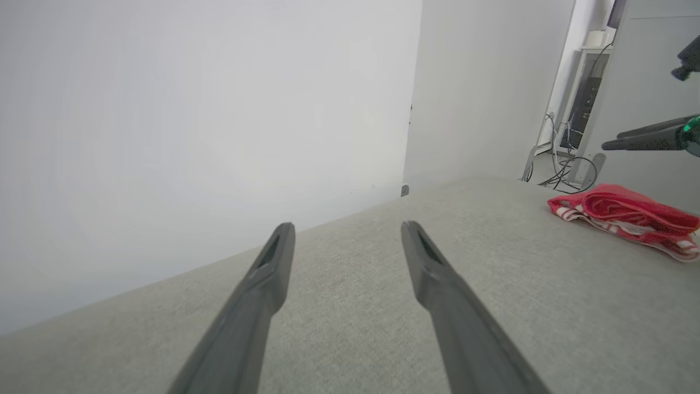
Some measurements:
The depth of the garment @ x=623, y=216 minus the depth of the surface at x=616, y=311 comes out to 127 millimetres.
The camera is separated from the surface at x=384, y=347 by 180 millimetres.
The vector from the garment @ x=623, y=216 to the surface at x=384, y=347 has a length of 364 millimetres.
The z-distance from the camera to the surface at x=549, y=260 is 256 millimetres.
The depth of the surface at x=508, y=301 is 212 millimetres.
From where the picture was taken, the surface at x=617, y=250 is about 270 millimetres away.
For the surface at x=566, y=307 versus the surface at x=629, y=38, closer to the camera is the surface at x=566, y=307.
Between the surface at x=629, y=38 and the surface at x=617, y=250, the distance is 1226 millimetres.
